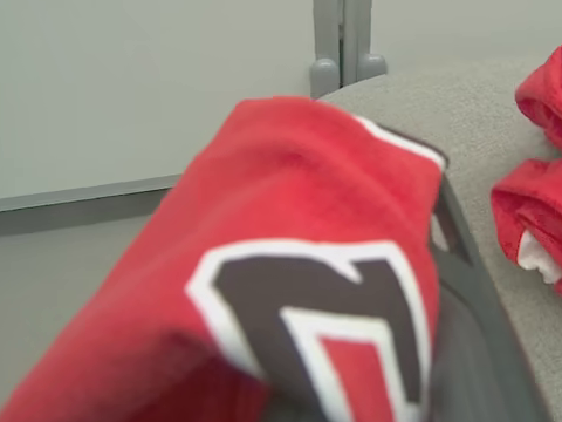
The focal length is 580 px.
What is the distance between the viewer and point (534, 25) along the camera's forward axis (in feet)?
2.504

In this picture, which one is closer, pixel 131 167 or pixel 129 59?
pixel 129 59

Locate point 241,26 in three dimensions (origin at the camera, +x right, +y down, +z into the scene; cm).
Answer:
(-5.0, -23.2, 72.0)

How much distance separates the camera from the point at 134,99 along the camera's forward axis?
766 millimetres

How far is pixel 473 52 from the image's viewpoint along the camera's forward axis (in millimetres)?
781

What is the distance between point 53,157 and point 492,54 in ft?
2.033

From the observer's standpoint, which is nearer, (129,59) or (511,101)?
(511,101)

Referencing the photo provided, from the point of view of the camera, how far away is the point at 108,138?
797 mm

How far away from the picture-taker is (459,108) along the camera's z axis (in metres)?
0.427

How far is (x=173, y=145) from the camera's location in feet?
2.682

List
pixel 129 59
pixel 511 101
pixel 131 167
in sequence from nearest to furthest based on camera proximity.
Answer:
pixel 511 101 < pixel 129 59 < pixel 131 167

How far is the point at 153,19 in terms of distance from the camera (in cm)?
70.1

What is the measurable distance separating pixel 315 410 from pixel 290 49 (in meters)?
0.721

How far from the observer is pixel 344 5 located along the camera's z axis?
0.723 metres

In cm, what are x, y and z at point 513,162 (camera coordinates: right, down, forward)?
(15.3, -3.0, 36.1)

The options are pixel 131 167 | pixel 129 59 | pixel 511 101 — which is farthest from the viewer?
pixel 131 167

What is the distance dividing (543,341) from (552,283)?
0.028 metres

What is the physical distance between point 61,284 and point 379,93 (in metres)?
0.527

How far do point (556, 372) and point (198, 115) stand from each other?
0.618 m

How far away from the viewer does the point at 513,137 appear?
38.4cm

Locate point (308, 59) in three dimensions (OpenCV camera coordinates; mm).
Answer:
(36, -203, 760)

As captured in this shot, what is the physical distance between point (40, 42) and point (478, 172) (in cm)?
55.9
